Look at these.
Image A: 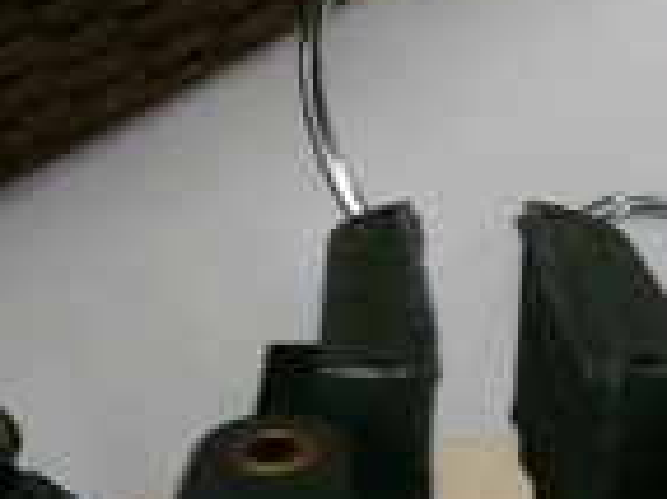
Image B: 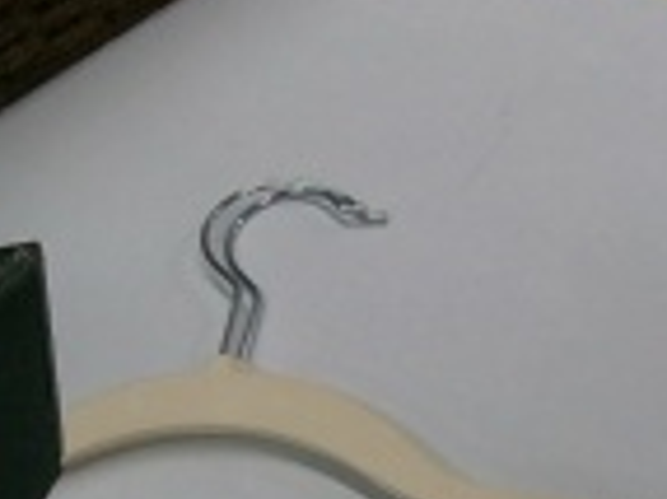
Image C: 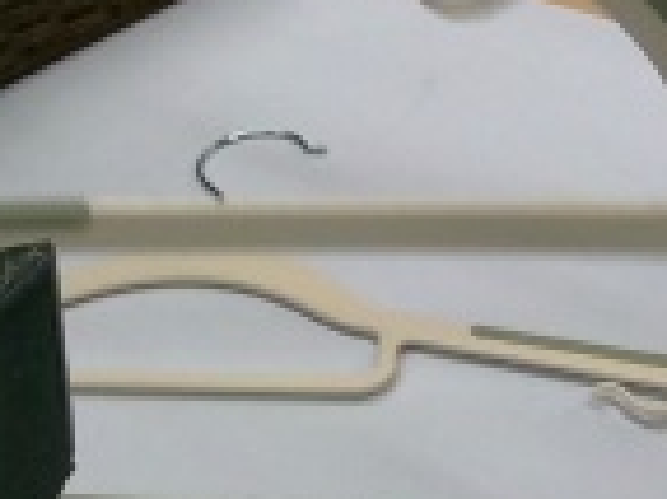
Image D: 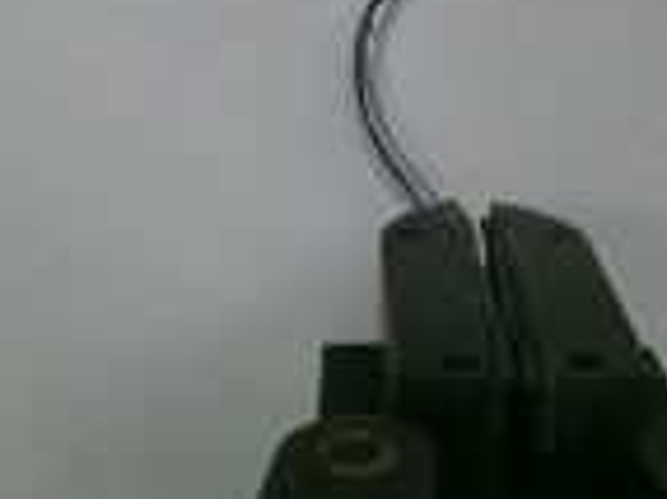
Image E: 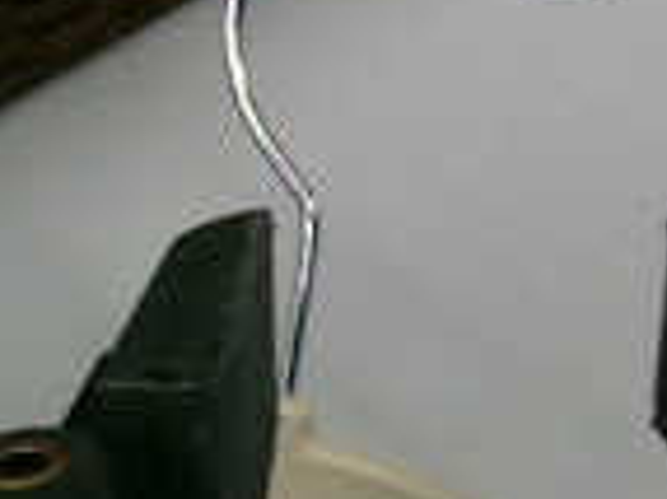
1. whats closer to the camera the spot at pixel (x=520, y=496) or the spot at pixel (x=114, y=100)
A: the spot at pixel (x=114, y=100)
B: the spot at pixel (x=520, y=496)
B
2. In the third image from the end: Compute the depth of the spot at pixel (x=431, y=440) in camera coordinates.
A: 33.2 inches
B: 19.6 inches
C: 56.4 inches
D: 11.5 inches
D
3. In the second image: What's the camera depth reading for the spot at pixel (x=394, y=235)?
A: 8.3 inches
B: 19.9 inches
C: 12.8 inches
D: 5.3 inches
C
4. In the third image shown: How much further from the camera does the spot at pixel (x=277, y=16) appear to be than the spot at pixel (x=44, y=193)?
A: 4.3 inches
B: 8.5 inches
A
